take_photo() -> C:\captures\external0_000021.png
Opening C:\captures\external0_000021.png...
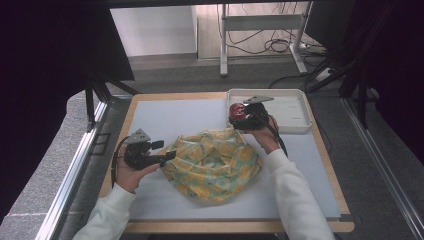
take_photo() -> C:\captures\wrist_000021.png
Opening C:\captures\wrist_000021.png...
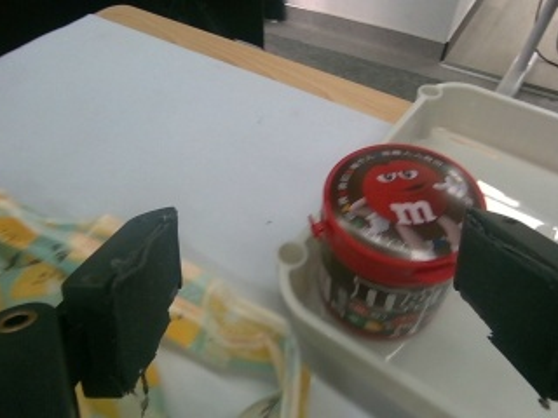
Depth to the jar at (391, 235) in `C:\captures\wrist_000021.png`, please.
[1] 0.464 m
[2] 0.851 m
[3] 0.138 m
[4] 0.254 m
[3]
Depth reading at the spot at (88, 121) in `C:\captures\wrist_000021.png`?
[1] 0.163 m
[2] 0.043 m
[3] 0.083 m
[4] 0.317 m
[4]
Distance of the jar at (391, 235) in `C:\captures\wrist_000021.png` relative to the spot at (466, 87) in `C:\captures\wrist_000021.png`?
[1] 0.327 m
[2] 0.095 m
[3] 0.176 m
[3]
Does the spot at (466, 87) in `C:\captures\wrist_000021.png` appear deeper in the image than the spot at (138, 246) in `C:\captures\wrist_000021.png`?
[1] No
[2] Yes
[2]
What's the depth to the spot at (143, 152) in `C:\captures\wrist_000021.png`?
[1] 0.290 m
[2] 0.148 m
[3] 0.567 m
[1]
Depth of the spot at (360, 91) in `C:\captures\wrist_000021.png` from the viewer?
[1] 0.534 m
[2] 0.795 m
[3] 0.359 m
[3]
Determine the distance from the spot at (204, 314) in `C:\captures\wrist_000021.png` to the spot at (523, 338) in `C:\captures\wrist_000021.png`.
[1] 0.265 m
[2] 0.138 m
[2]
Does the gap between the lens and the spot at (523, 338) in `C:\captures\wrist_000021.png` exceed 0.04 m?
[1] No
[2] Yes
[2]
